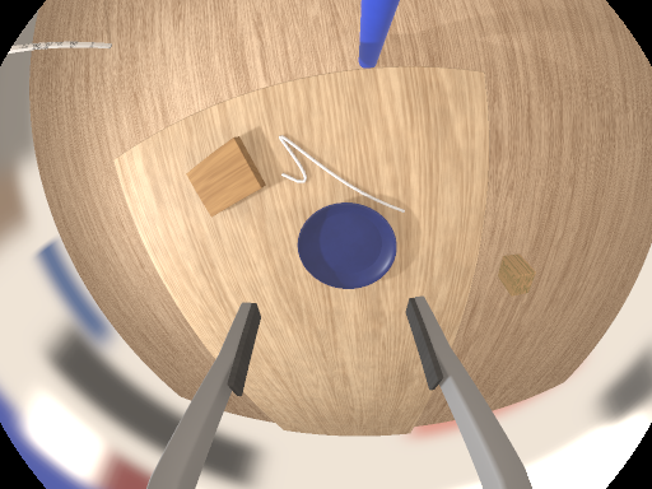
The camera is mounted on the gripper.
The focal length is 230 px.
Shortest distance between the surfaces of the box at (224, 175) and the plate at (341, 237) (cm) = 10
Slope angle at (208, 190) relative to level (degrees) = 0
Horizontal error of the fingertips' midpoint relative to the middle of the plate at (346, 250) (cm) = 16
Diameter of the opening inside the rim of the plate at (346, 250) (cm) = 19
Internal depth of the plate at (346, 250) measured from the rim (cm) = 2
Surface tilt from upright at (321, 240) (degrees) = 90
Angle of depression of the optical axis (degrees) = 60
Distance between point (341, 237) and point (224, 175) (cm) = 26
